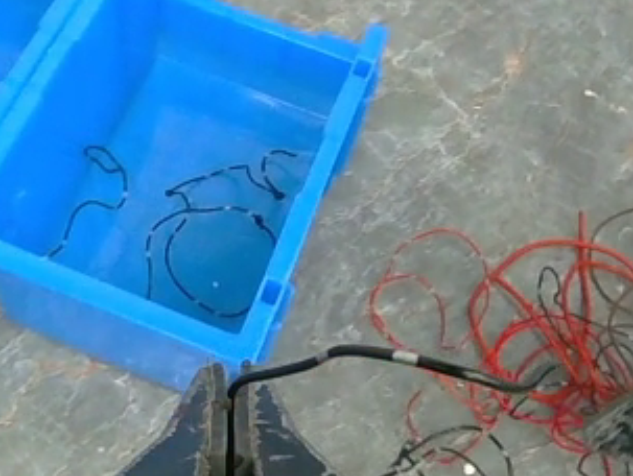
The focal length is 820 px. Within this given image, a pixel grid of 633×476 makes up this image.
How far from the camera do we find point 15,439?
1.348 ft

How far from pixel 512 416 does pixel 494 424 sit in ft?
0.041

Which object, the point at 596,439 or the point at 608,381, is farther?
the point at 608,381

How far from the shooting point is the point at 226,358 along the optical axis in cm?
33.7

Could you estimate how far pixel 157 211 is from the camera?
0.484m

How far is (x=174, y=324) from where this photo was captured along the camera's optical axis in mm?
339

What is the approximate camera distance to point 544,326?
0.497 m

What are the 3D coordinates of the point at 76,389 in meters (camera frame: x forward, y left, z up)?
(0.429, 0.130, -0.082)

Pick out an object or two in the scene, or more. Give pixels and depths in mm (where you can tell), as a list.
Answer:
- single black strand (400, 358)
- blue bin (318, 178): 385 mm

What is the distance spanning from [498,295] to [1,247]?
0.293m

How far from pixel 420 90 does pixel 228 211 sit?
0.544 ft

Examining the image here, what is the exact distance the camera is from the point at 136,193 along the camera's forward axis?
0.487 m

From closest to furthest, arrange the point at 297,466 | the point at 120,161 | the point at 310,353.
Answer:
the point at 297,466 → the point at 310,353 → the point at 120,161

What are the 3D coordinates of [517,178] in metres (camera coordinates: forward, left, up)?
(0.545, -0.128, 0.038)

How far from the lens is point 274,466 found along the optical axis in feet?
0.313

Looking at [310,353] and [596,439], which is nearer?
[596,439]

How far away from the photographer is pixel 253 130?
0.523 meters

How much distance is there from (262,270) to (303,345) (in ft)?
0.165
